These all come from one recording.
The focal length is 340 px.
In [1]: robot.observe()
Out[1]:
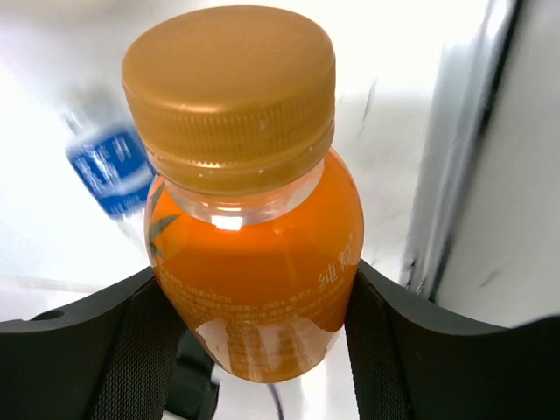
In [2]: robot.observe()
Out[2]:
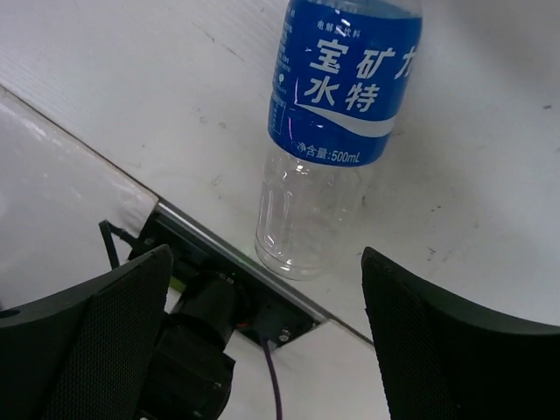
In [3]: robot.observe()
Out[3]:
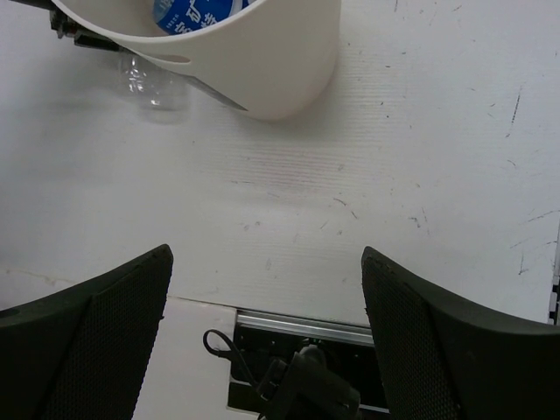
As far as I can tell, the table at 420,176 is 38.2 cm from the camera.
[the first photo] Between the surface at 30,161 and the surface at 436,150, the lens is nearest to the surface at 436,150.
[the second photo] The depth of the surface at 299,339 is 38.7 cm.
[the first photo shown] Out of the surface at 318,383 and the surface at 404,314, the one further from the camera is the surface at 318,383.
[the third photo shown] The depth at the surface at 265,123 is 41.4 cm.
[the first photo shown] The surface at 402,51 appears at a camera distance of 27.7 cm.
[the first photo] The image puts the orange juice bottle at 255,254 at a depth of 7.9 cm.
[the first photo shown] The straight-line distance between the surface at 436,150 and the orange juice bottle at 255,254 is 29.8 cm.
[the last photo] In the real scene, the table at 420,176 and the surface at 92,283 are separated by 35.9 cm, point to point.
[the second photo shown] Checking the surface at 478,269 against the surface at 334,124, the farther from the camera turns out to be the surface at 478,269.
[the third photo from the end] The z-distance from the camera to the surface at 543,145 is 24.3 cm.
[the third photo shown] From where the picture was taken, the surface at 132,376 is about 11.1 cm away.
